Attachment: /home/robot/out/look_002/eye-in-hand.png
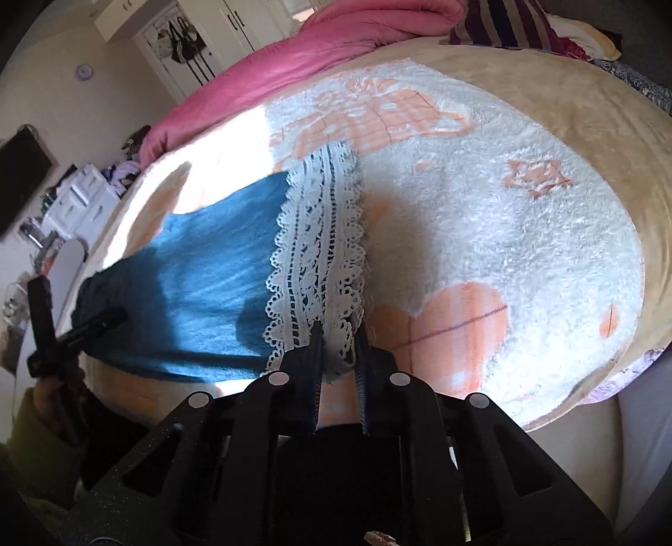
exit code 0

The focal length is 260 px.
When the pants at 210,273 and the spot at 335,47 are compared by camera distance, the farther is the spot at 335,47.
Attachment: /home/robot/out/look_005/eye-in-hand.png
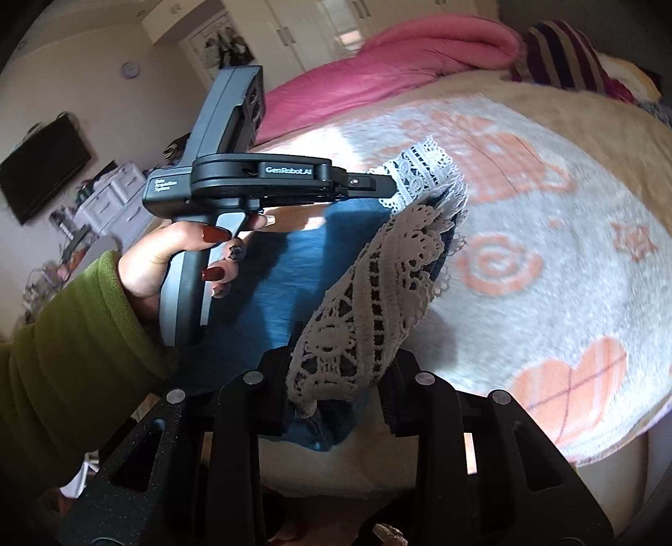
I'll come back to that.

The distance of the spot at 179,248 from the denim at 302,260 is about fourteen centimetres.
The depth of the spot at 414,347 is seventeen centimetres.
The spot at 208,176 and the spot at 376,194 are twelve centimetres apart.
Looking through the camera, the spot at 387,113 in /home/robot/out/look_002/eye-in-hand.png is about twenty-nine centimetres away.
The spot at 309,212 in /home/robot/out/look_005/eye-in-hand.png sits thirty-five centimetres from the camera.
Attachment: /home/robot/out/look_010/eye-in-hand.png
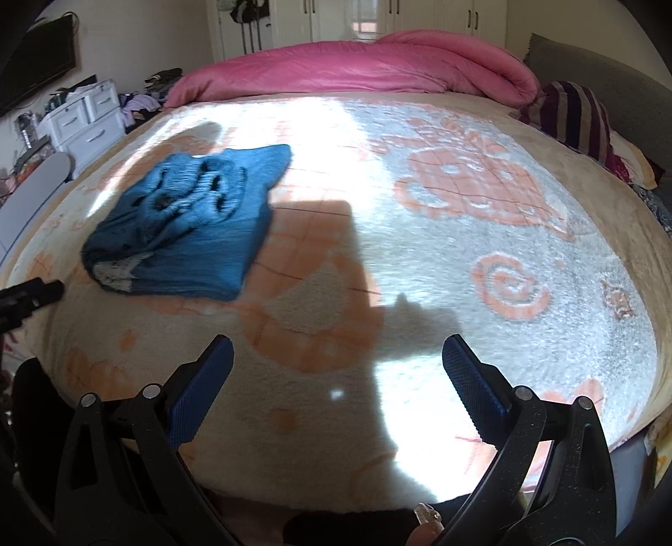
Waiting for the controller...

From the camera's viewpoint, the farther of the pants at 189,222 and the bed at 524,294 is the pants.
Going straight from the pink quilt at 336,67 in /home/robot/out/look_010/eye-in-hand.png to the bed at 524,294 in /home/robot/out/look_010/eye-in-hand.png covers eighty-three centimetres.
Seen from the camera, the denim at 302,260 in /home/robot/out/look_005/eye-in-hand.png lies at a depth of twenty-seven centimetres.
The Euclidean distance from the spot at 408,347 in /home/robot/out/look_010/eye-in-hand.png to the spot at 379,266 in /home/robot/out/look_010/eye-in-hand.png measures seven centimetres.
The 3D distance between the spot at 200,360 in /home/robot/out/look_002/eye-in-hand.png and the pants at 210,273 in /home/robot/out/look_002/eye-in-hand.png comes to eight centimetres.
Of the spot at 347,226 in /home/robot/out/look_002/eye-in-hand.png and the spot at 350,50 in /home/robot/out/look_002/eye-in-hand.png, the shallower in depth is the spot at 347,226 in /home/robot/out/look_002/eye-in-hand.png.
